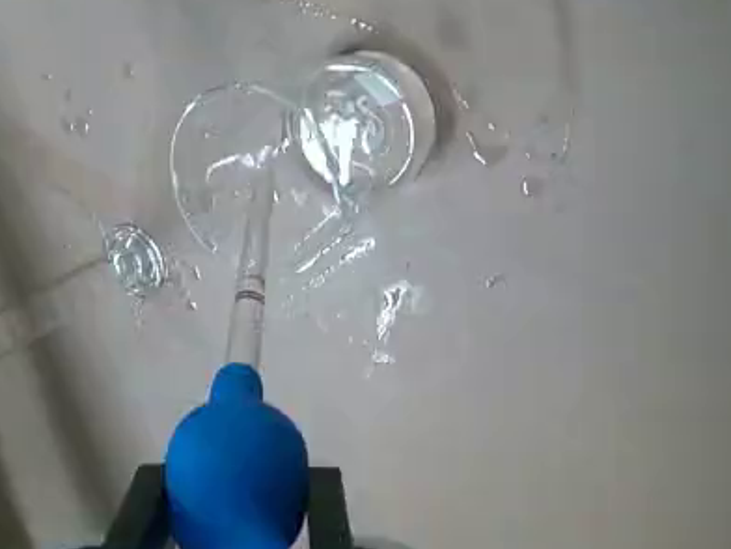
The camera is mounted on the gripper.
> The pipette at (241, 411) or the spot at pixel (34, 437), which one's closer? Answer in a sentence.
The nearer to the camera, of the spot at pixel (34, 437) and the pipette at (241, 411), is the pipette at (241, 411).
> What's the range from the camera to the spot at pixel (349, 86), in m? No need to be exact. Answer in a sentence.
The spot at pixel (349, 86) has a depth from the camera of 0.41 m.
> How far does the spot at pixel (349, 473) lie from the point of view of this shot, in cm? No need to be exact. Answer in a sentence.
Looking through the camera, the spot at pixel (349, 473) is about 54 cm away.
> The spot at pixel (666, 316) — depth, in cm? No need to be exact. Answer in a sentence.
The camera is separated from the spot at pixel (666, 316) by 39 cm.
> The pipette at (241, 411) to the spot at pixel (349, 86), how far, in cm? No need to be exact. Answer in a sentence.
The spot at pixel (349, 86) lies at a distance from the pipette at (241, 411) of about 30 cm.
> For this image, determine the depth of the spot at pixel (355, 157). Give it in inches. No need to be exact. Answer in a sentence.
The estimated depth of the spot at pixel (355, 157) from the camera is 17 in.
